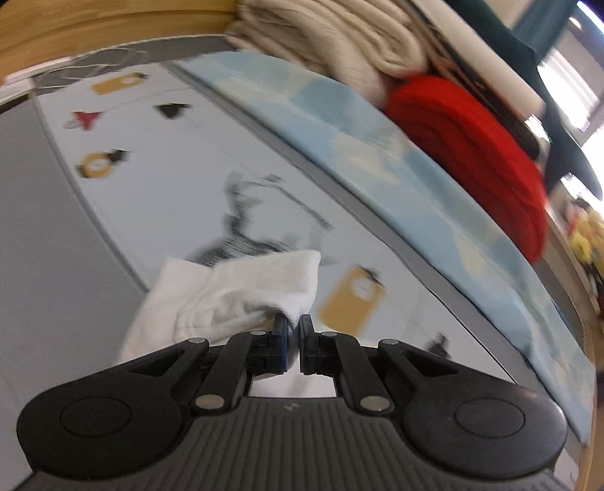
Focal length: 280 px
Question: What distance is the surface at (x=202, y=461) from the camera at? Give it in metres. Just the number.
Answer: 0.041

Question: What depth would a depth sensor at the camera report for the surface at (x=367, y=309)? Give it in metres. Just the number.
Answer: 0.383

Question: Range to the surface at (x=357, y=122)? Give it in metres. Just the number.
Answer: 0.571

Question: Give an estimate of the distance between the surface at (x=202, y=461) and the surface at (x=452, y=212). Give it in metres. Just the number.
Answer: 0.665

